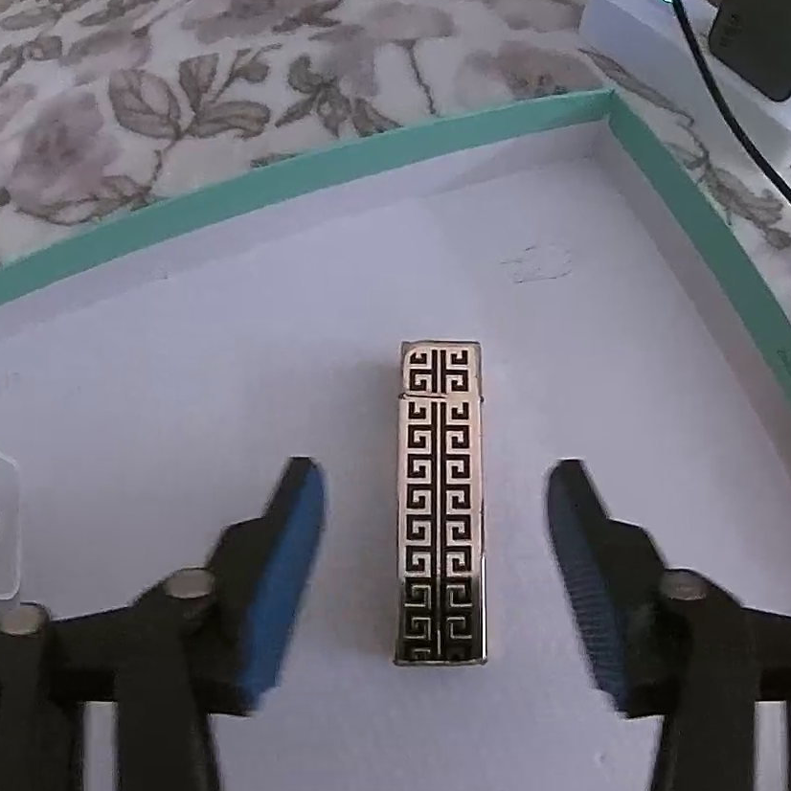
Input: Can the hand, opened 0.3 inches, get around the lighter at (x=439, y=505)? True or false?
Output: false
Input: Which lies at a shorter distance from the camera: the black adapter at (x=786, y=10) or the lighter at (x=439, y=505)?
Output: the lighter
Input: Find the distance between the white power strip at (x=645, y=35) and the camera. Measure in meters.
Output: around 0.213 meters
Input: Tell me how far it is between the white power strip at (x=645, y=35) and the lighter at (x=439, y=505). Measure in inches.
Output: around 7.9 inches
